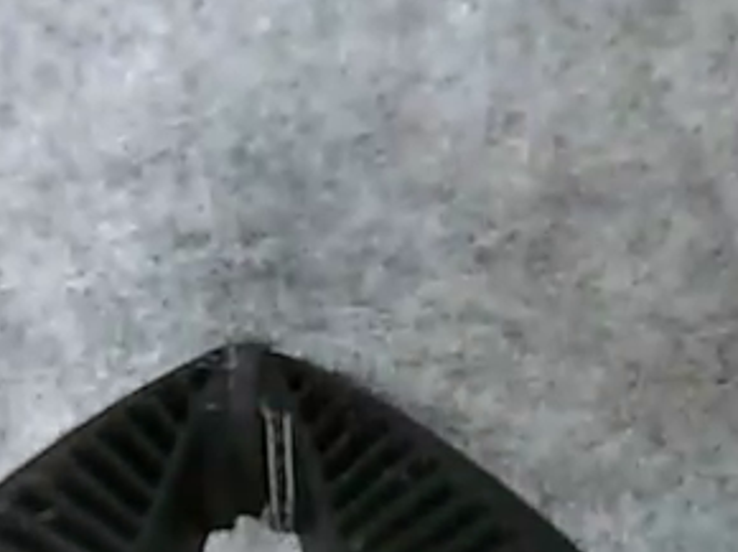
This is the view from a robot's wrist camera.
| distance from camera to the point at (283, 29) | 11 centimetres. |
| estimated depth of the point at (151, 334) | 12 centimetres. |
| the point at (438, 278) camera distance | 12 centimetres. |
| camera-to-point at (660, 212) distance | 11 centimetres. |
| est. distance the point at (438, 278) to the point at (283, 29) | 3 centimetres. |
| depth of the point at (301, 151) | 11 centimetres. |
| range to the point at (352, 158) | 11 centimetres. |
